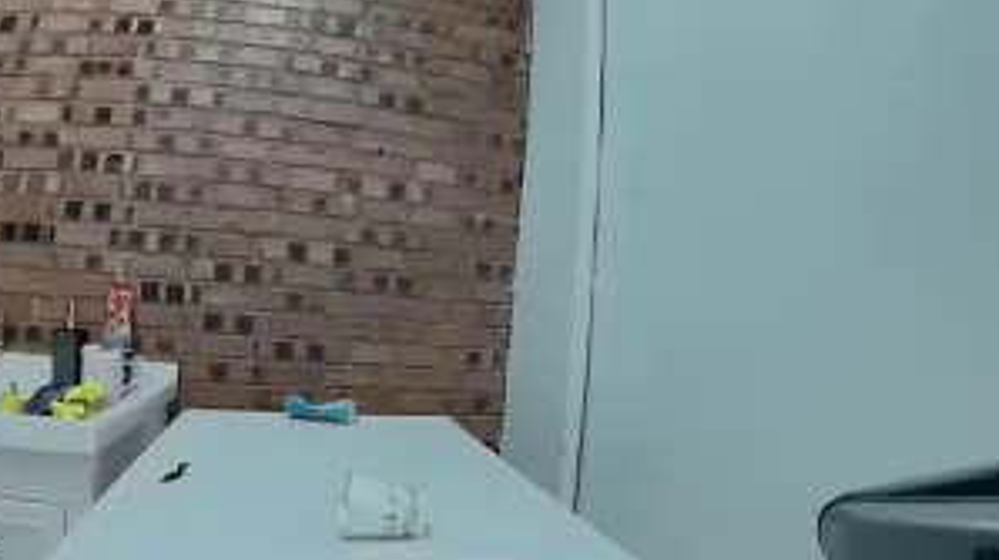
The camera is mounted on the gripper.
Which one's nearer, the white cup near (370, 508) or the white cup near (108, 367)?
The white cup near (370, 508)
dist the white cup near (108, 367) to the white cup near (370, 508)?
About 75.7 centimeters
